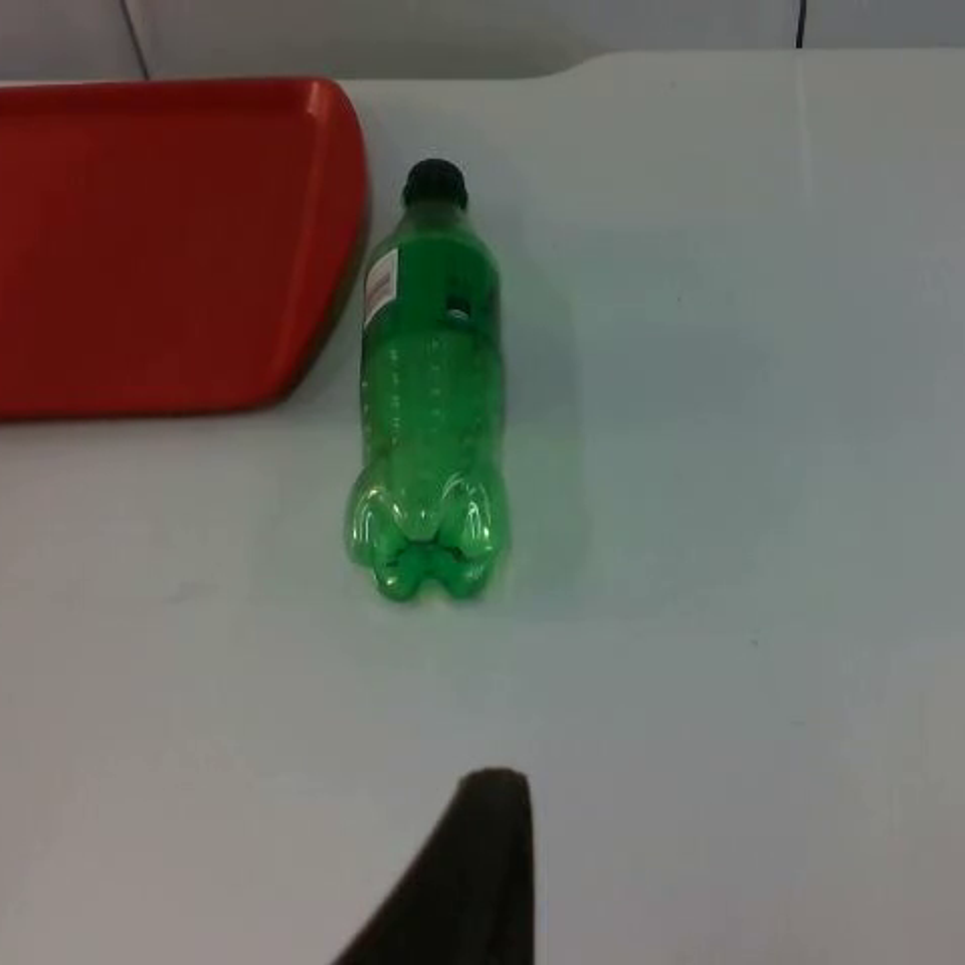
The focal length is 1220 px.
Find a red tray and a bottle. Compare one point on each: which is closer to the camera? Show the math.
Red tray: pixel (149, 240), depth ≈ 62.4 cm
Bottle: pixel (427, 503), depth ≈ 45.0 cm
Comparison: 45.0 < 62.4
Closer to the camera: bottle
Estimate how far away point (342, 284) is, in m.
0.58
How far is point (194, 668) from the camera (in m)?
0.47
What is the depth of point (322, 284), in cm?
58.1
